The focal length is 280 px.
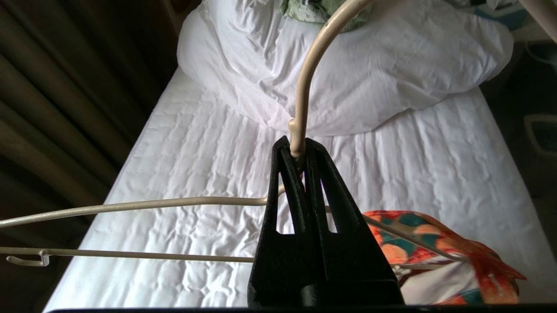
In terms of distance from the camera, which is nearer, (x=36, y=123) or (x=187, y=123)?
(x=187, y=123)

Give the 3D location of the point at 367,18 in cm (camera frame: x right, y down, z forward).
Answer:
(23.6, -36.6, 74.1)

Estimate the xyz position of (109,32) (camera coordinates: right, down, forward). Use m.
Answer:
(-0.931, -0.681, 1.526)

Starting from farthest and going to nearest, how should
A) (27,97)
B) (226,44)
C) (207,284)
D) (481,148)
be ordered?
(27,97) > (226,44) > (481,148) > (207,284)

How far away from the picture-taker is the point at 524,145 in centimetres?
109.8

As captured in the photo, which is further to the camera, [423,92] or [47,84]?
[47,84]

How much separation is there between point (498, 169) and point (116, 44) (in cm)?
182.9

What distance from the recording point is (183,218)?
0.774 meters

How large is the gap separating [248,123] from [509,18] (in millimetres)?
1151

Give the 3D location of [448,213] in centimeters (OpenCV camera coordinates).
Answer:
(40.5, 13.7, 66.0)

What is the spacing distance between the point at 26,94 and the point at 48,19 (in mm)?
393

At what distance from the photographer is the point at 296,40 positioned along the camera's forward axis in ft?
2.521

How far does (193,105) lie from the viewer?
106.1cm

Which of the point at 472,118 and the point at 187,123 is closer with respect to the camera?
the point at 472,118

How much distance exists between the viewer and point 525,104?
1.373 meters

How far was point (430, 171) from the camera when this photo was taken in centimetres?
73.6

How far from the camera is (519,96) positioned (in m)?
1.397

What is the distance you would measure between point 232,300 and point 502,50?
1036 mm

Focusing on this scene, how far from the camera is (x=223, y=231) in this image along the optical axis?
73.5cm

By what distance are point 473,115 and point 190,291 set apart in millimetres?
921

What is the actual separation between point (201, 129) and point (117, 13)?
1.142m

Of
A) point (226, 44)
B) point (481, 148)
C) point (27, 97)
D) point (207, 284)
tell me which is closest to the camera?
point (207, 284)

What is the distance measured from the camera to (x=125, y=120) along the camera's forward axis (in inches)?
64.41
